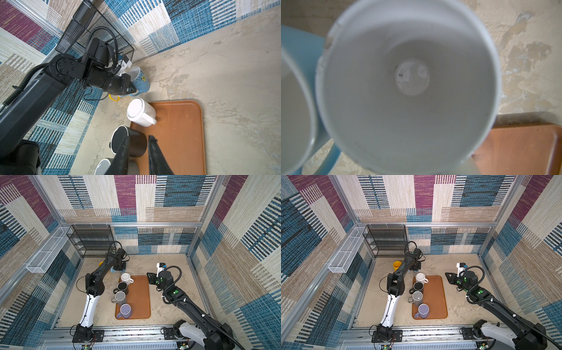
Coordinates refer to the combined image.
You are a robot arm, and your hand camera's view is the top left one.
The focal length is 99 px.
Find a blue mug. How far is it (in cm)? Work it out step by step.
Position in the image: (140, 81)
Edges: (137, 66), (140, 93)
Size in the image = √((140 − 137)² + (93 − 66)²) = 27 px
Physical size ≈ 11.7 cm
Depth = focal length × physical size / size in the image = 99 × 11.7 / 27 = 42.9 cm
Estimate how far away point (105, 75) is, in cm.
30.5
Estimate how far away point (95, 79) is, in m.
0.285
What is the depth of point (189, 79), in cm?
36.6
